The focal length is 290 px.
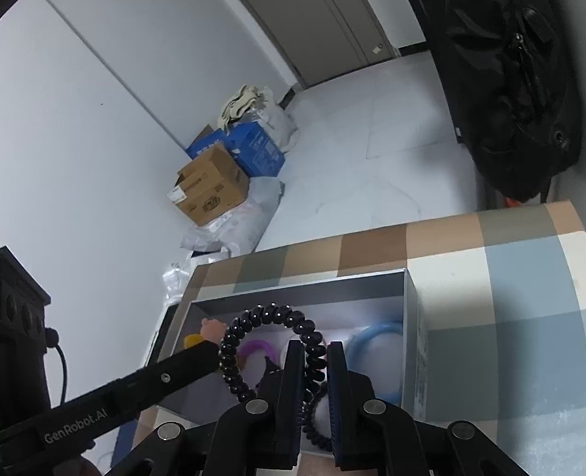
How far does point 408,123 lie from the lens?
3.702 ft

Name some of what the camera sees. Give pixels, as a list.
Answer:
- black beaded bracelet (271, 315)

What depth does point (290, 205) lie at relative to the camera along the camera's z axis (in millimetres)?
1163

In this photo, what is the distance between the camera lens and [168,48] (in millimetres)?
1223

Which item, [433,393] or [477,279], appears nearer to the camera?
[433,393]

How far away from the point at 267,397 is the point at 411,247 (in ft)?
0.592

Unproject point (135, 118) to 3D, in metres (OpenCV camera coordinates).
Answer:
(-0.694, -0.544, 1.053)

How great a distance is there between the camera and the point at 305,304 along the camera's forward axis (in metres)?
0.190

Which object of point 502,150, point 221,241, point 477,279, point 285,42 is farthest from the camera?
point 285,42

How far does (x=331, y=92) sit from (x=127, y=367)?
6.694 feet

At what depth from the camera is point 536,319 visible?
12.5 centimetres

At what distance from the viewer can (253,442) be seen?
61mm

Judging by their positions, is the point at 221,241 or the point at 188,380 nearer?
the point at 188,380

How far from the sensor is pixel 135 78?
3.455ft

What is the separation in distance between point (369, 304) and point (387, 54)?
234.1cm

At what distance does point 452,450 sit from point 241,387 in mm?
98

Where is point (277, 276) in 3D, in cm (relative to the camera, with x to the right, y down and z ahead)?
(-1.6, 3.9, 28.8)

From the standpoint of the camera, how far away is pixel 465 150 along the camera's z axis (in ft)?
2.748
